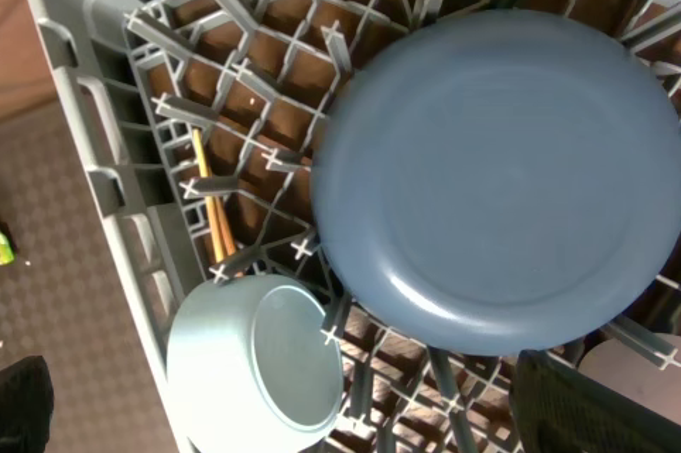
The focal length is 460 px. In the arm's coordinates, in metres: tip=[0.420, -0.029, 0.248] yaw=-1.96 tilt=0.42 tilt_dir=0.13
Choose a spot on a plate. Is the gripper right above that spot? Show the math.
Plate: pixel (503, 164)
Where the gripper would land: (344, 268)
Error right in the image ≈ 0.078 m
Error up in the image ≈ 0.057 m
Image right, in the arm's axes = (cos(yaw), sin(yaw)) = (cos(-1.96), sin(-1.96)) = (-0.379, -0.925)
Image up, in the arm's axes = (-sin(yaw), cos(yaw)) = (0.925, -0.379)
Move = error right × image right + error up × image up = 0.078 × (-0.379, -0.925) + 0.057 × (0.925, -0.379) = (0.023, -0.094) m
New position = tip + move = (0.420, -0.029) + (0.023, -0.094) = (0.443, -0.123) m
Distance to move = √(0.023² + (-0.094)²) = 0.097 m
Lined up (within 0.02 m)? 0.097 ≥ 0.02, so no
